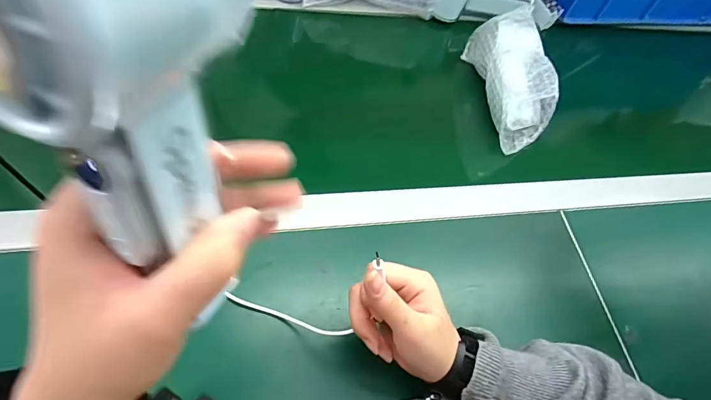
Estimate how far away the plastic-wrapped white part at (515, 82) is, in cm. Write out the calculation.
Opposite edges: (488, 19), (539, 136)
Actual span ~ 16.1 cm
Apparent span = sqrt((539 - 488)**2 + (136 - 19)**2) = 128 px
Focal length ~ 400 px
Depth = focal length * actual span / apparent span = 400 * 16.1 / 128 = 50.3 cm
